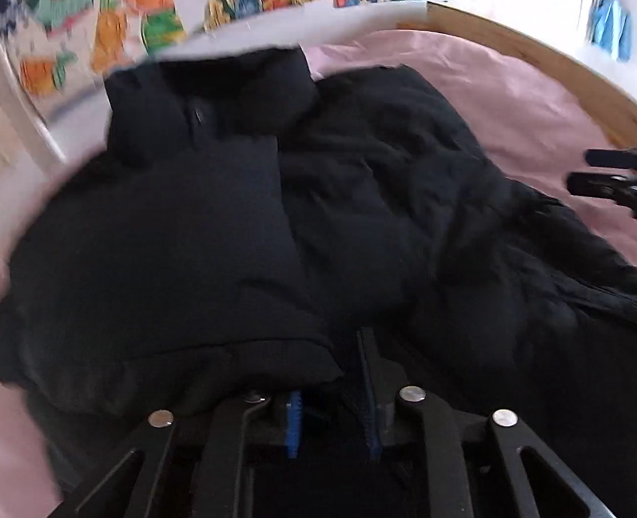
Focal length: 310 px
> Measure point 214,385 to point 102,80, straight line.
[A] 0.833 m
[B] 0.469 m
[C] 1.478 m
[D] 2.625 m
B
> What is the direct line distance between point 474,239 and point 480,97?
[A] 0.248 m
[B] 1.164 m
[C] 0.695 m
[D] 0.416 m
A
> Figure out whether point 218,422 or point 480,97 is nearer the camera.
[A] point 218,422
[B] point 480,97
A
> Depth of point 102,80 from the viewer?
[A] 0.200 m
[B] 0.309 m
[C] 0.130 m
B
